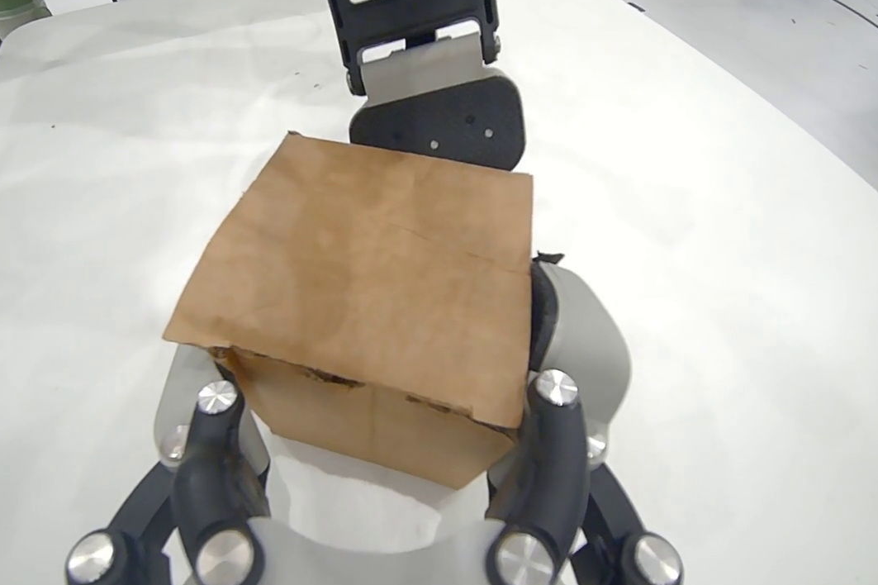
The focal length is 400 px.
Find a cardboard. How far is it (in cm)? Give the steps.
Pixel: (360, 292)
Opposite edges: (207, 246), (528, 343)
Apparent size = sqrt((528 - 207)^2 + (343 - 246)^2) = 335 px
True size: about 8.0 cm
Distance from the camera = focal length * true size / apparent size = 400 * 8.0 / 335 = 9.6 cm
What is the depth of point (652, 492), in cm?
14.6
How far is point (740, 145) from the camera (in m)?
0.257
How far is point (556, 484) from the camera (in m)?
0.064
